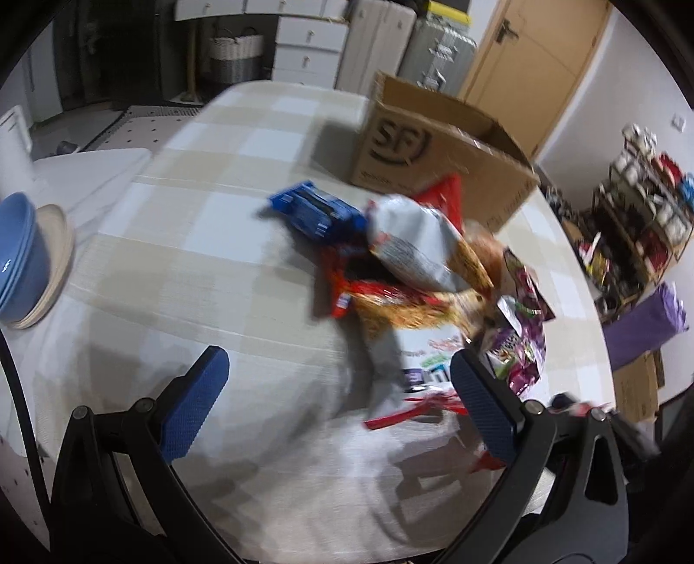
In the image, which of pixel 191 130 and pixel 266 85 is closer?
pixel 191 130

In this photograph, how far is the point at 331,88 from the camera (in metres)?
1.42

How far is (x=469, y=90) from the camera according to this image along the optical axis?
5.830 ft

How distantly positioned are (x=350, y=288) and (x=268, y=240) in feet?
0.27

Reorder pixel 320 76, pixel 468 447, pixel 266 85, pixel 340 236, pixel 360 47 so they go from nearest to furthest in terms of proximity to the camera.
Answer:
1. pixel 468 447
2. pixel 340 236
3. pixel 266 85
4. pixel 360 47
5. pixel 320 76

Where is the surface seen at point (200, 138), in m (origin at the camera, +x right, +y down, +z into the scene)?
(-0.190, -0.180, 0.291)

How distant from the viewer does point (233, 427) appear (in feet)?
0.41

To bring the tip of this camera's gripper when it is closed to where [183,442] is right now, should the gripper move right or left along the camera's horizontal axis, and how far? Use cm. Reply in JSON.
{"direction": "left", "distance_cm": 4.6}

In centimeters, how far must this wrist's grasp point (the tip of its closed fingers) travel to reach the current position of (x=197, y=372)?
7.3

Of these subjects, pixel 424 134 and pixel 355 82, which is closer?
pixel 424 134

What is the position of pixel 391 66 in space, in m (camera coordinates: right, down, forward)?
(0.303, -1.234, 1.232)

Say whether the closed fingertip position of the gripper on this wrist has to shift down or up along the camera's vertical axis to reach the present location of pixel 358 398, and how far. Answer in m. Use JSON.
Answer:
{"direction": "down", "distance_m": 0.044}

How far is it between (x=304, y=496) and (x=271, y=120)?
0.45 meters

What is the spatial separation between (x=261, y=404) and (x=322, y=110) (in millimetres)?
484

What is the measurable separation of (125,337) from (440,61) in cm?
179.5

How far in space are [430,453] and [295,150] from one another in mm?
351

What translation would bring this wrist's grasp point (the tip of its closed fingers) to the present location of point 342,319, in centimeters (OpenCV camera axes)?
(0.1, -0.1, 5.7)

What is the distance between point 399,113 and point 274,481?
31.2 cm

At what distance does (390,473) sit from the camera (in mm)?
122

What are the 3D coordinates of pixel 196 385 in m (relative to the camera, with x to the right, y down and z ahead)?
(-0.047, 0.036, 0.071)

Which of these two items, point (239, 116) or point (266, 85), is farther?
point (266, 85)

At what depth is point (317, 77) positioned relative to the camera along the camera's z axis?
1.36 metres

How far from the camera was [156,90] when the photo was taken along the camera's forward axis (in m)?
1.21

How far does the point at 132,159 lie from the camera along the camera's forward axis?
0.41 metres

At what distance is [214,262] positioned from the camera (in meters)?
0.19

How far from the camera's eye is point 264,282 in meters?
0.19

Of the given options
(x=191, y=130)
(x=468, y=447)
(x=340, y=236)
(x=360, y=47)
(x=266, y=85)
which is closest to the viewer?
(x=468, y=447)
